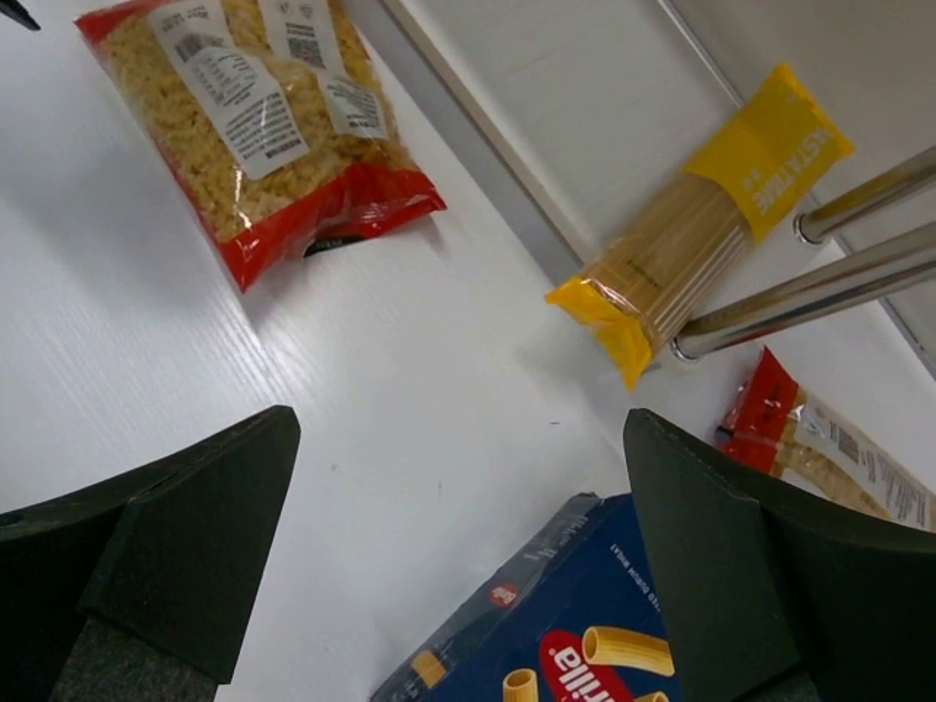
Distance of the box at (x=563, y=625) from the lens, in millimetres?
~325 mm.
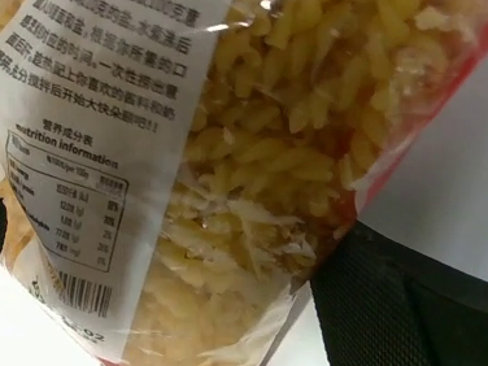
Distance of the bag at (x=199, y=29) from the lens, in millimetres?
~87 mm.
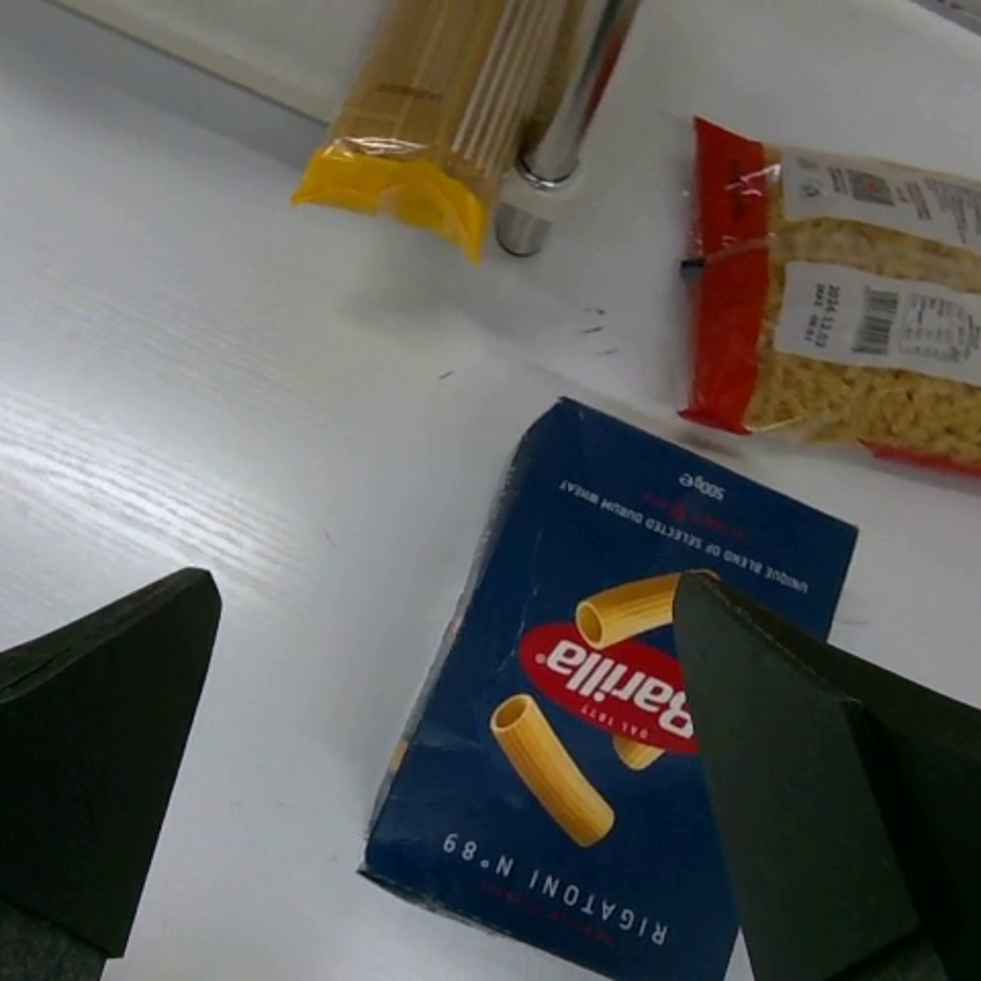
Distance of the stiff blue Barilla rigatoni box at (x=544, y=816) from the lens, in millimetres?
~297 mm.
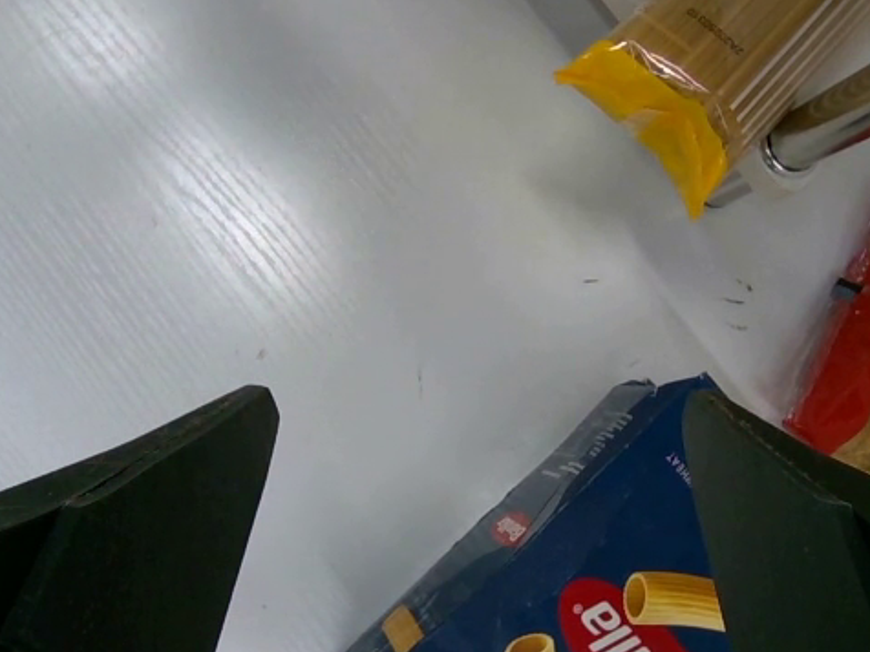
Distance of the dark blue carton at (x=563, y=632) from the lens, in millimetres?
~270 mm.
